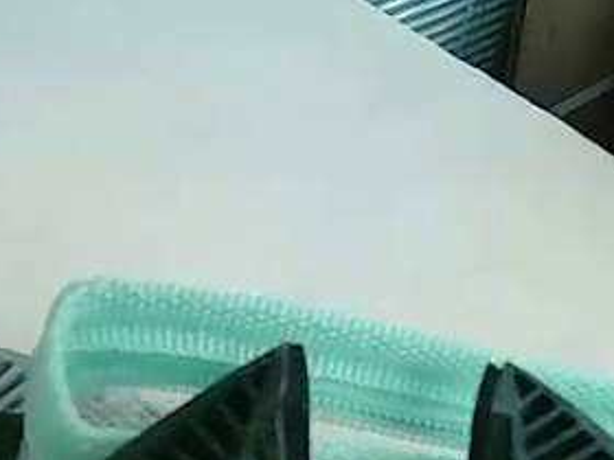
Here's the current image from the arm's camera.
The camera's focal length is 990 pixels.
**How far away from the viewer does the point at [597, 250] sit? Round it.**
roughly 17 inches

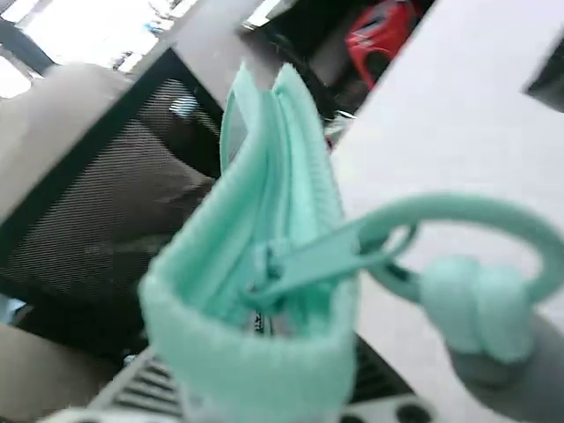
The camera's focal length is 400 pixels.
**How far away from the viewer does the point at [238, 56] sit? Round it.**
roughly 86 inches

